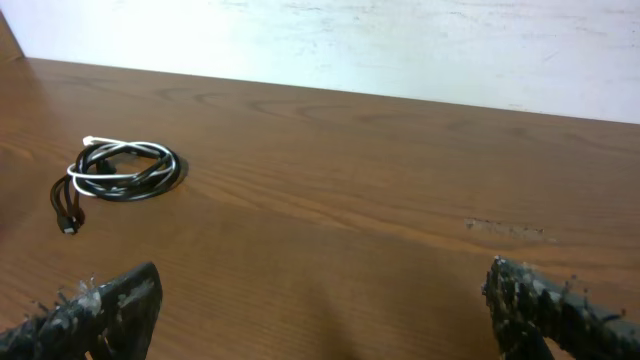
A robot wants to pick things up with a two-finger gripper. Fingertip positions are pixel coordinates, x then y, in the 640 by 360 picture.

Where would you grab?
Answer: [[82, 199], [130, 155]]

